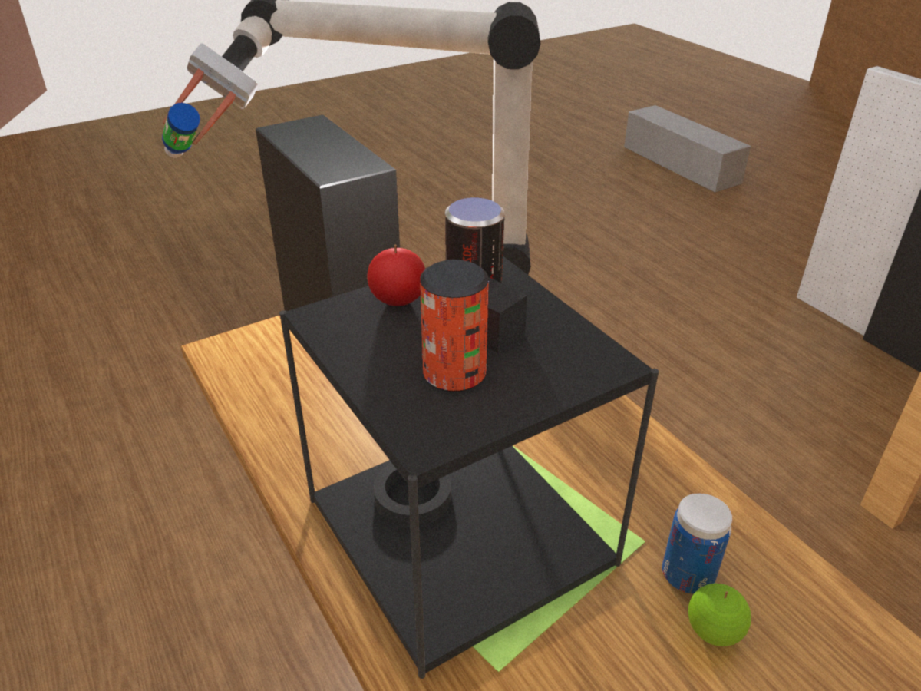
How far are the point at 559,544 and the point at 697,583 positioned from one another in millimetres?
177

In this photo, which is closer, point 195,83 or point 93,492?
point 195,83

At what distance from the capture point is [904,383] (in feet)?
8.963

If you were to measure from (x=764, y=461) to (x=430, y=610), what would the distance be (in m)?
1.779

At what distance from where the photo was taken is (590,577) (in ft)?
3.258

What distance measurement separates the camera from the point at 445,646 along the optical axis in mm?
900

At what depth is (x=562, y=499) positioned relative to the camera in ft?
3.553

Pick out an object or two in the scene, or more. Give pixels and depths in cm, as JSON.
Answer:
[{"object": "can", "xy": [454, 324], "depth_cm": 73.8}, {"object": "bottle", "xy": [179, 129], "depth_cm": 119.4}]

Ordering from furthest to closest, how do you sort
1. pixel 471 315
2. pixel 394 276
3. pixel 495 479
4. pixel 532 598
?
1. pixel 495 479
2. pixel 532 598
3. pixel 394 276
4. pixel 471 315

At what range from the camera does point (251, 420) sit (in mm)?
1240

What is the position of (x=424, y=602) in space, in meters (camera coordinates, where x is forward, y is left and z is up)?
(0.948, 0.044, -0.314)

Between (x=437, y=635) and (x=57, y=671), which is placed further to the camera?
(x=57, y=671)

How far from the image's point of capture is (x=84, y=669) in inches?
73.09

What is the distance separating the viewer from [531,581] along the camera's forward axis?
38.30 inches

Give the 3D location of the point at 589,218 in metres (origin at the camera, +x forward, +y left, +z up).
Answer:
(3.735, -0.620, 0.613)

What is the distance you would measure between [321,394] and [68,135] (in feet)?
13.439

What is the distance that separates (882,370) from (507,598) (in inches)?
92.88

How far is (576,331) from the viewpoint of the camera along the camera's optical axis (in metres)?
0.880
